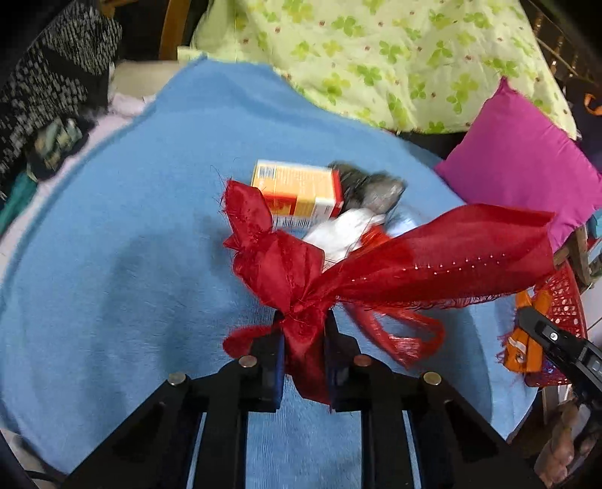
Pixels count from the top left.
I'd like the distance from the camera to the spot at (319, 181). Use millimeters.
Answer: 203 mm
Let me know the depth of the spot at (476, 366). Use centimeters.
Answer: 18.2 cm
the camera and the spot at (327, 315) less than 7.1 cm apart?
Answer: no
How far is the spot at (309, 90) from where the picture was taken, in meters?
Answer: 0.597 m
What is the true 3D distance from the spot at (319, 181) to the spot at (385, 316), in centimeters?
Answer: 13.6 cm
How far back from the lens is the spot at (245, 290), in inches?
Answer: 6.8 in
